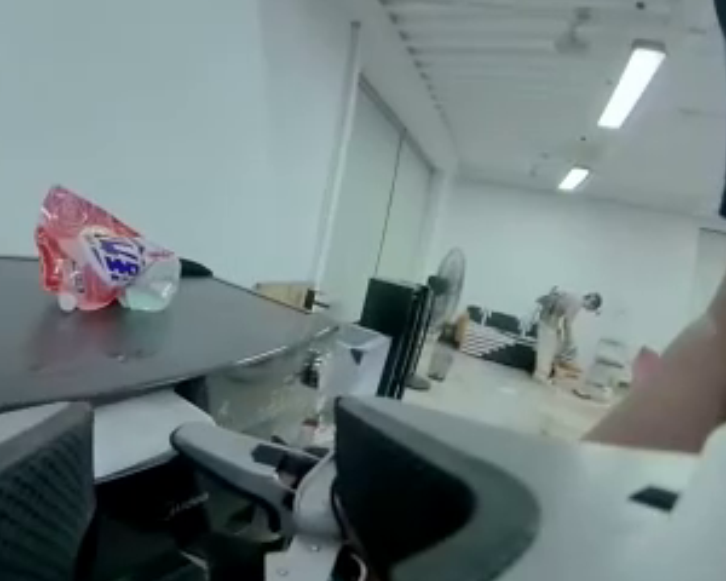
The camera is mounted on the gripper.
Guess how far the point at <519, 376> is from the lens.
The range from the camera to the point at <519, 376> is 4945 millimeters.

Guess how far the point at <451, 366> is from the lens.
The range from the camera to the point at <451, 366> is 4715 millimeters.

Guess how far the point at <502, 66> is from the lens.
The range from the camera to the point at <502, 66> is 2743 millimeters.

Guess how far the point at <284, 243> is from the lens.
The range from the camera to the point at <284, 243> is 1899 millimeters.

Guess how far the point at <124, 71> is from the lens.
The range from the camera to the point at <124, 71> is 783 millimeters.

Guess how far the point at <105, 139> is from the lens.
The range from the camera to the point at <105, 139> is 800 millimeters.

